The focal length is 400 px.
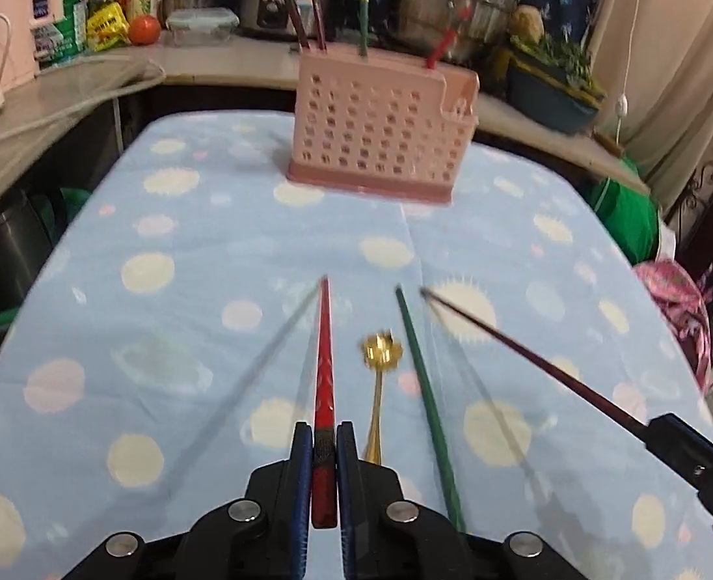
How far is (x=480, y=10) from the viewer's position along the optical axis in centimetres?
65.9

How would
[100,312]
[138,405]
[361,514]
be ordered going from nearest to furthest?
[361,514] → [138,405] → [100,312]

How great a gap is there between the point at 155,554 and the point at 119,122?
2.393 feet

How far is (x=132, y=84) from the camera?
0.52m

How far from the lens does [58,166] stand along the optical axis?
55.0cm

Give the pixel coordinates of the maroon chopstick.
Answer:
(531, 356)

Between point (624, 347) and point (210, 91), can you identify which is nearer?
point (624, 347)

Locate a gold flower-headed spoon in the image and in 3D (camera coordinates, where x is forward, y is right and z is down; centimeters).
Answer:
[378, 362], at (26.9, 1.6, 4.9)

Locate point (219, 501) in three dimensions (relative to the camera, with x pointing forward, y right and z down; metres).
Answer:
(0.184, -0.073, 0.113)

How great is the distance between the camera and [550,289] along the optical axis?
1.217 feet

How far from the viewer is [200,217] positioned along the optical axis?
346 mm

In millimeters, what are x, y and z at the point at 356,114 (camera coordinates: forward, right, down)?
(362, 2, -170)

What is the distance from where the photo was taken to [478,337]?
30.7cm

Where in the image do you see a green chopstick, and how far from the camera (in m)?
(427,388), 0.260 m

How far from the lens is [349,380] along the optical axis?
10.14 inches

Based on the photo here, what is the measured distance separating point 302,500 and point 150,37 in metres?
0.95

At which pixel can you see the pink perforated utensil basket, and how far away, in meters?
(378, 135), 0.377 meters

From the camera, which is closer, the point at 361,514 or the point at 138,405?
the point at 361,514

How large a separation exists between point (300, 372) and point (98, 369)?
0.452 feet

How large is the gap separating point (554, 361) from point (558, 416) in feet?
0.17

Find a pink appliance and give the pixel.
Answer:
[11, 17]

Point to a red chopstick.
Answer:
(324, 362)

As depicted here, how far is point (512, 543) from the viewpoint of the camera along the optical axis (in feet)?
0.19
